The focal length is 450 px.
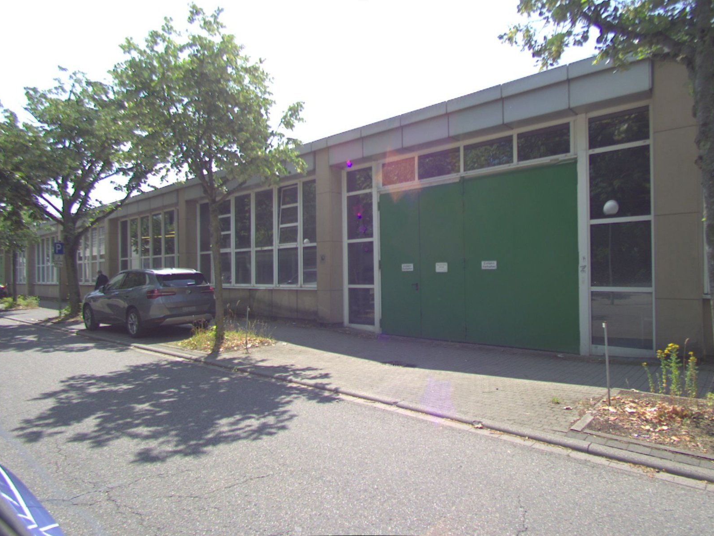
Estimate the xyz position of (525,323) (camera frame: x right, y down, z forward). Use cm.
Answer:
(325, 104, 850)

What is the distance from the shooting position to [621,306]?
26.3 ft

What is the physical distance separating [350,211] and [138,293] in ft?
18.7

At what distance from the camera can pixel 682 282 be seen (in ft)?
21.3

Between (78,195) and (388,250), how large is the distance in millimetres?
12161

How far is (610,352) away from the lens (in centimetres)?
755

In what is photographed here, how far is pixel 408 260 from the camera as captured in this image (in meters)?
10.3

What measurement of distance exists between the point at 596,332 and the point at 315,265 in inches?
289

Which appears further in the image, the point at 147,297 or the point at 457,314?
the point at 147,297

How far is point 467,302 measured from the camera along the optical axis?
30.7 ft

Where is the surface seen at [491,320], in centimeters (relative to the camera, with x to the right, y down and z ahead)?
(275, 104, 897)

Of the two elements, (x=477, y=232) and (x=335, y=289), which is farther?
(x=335, y=289)

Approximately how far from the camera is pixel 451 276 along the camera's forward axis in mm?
9606

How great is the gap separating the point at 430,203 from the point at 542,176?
98.4 inches

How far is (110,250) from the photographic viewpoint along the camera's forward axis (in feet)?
71.5

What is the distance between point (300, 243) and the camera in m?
12.9

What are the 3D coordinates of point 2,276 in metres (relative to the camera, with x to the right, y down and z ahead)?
(-31.42, 0.71, 40.09)

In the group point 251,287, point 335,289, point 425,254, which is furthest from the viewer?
point 251,287

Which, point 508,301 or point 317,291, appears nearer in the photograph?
point 508,301

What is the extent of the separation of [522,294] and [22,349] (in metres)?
10.6

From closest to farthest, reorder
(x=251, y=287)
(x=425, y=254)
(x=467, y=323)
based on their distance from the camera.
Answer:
(x=467, y=323)
(x=425, y=254)
(x=251, y=287)

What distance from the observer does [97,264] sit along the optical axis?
24.0 meters

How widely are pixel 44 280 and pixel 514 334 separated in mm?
32637
